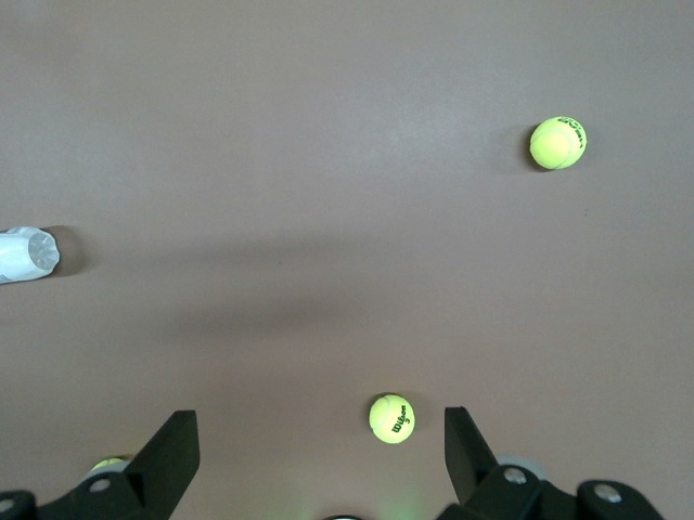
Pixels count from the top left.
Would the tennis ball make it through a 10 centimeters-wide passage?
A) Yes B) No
A
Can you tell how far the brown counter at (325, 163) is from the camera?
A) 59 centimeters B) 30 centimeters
A
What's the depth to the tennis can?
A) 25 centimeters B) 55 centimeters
B
